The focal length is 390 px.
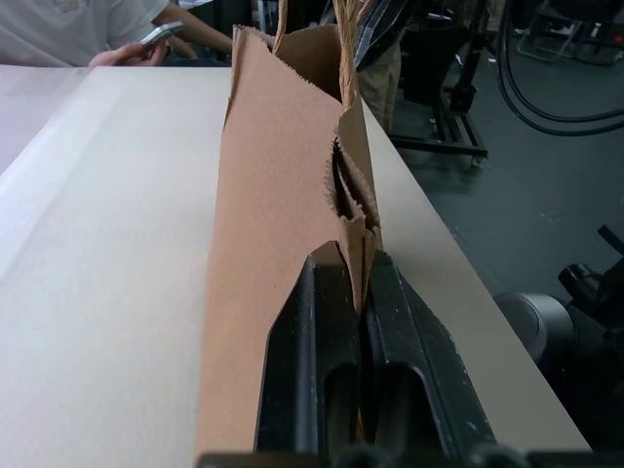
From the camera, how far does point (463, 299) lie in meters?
0.251

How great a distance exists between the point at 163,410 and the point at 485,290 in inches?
8.14

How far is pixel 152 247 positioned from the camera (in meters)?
0.278

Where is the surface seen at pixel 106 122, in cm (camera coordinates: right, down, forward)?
(-23.7, -13.0, 44.0)

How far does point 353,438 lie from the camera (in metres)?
0.065

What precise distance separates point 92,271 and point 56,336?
5.4 cm

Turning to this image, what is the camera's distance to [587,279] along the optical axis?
0.431 m

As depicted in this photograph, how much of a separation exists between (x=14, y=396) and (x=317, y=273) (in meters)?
0.196

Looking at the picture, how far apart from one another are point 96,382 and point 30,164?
268mm

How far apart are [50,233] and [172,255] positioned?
0.098 meters

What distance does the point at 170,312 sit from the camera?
0.234 metres

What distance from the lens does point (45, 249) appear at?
0.882 ft

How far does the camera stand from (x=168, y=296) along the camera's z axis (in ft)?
0.798

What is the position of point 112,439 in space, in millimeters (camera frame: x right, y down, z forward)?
(-92, 94, 174)

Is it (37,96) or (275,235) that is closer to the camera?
(275,235)

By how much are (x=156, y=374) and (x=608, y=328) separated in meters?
0.411

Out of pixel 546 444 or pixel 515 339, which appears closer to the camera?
pixel 546 444

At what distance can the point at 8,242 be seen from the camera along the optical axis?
0.890ft

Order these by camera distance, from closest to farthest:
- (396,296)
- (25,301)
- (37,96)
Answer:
(396,296)
(25,301)
(37,96)

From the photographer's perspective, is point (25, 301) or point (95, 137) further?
point (95, 137)

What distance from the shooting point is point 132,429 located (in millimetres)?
179

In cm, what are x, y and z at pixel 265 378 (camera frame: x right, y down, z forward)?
(-0.7, 2.3, 6.1)

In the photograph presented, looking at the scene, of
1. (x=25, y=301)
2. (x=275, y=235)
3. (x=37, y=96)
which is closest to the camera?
(x=275, y=235)
